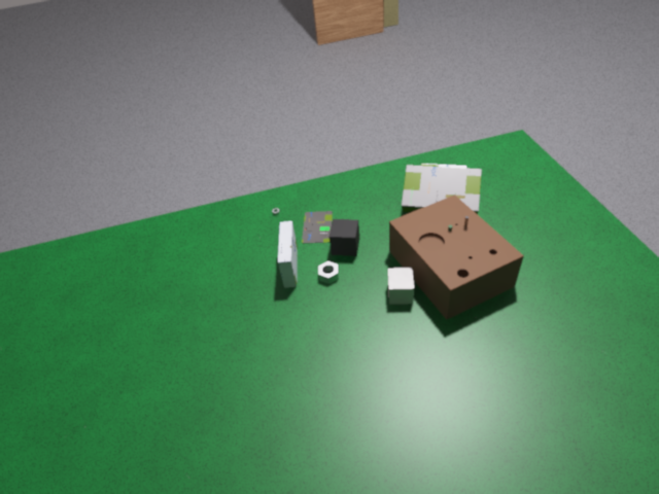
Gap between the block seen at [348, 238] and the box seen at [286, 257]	6.2 cm
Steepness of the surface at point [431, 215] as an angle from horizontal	0 deg
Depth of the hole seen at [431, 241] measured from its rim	0.7 cm
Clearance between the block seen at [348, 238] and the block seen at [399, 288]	8.3 cm
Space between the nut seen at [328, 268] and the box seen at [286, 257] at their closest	3.9 cm
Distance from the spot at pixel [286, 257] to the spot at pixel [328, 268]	8.7 cm
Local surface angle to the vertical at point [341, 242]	2 deg
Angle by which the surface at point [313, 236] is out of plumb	90 deg
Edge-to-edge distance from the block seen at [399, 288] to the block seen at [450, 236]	0.7 cm
